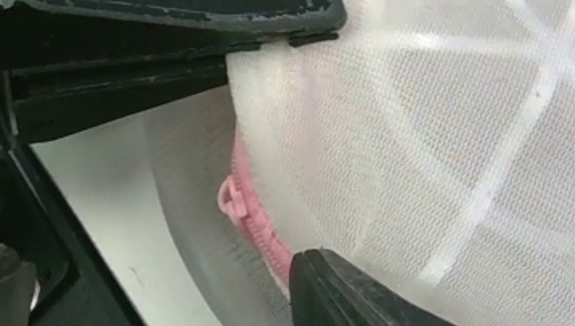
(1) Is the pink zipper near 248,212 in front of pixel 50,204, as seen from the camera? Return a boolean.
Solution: true
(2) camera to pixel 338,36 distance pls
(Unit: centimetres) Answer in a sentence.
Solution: Pixel 338,36 lies at roughly 16.2 centimetres from the camera.
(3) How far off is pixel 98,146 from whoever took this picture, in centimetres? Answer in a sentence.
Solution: From where the picture was taken, pixel 98,146 is about 42.3 centimetres away.
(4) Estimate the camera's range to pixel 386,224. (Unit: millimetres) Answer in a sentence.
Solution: The distance from the camera to pixel 386,224 is 149 millimetres.
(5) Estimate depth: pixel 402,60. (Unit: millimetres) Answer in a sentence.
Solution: Along the camera's viewing axis, pixel 402,60 is 159 millimetres out.
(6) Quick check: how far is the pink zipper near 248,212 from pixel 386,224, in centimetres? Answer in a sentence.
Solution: The distance of the pink zipper near 248,212 from pixel 386,224 is about 2.9 centimetres.
